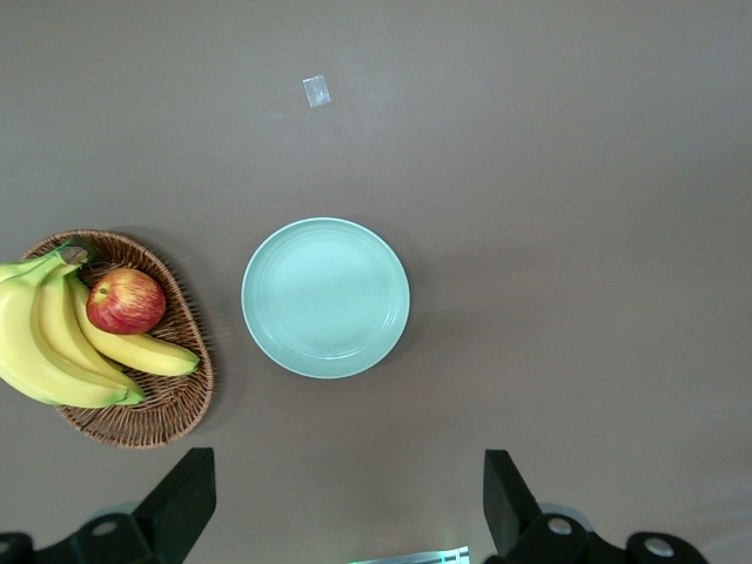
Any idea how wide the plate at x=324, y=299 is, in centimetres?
Around 19.8cm, I'd say.
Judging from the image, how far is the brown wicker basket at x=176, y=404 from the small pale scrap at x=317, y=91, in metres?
0.420m or so.
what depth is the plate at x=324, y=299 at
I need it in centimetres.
55.5cm or so.
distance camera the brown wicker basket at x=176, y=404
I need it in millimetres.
About 576mm from the camera.
